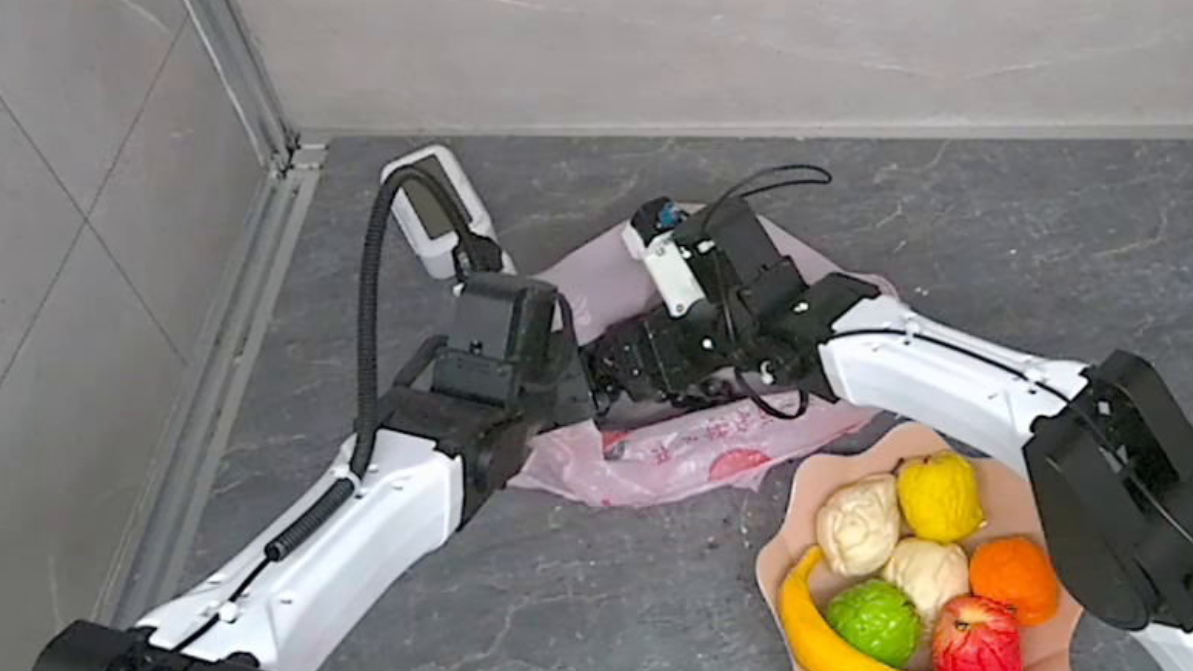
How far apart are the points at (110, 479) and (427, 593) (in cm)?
30.9
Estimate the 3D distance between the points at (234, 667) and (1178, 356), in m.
0.860
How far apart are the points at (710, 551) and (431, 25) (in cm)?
60.7
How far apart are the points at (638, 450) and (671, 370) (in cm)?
6.8
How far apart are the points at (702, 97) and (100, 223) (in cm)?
58.8
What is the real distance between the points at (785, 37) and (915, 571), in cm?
56.5
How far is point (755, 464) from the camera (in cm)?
89.4
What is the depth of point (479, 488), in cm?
63.7
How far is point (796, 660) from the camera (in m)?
0.807
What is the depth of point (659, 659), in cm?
87.2
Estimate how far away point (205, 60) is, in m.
1.138
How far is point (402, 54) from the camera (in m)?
1.184
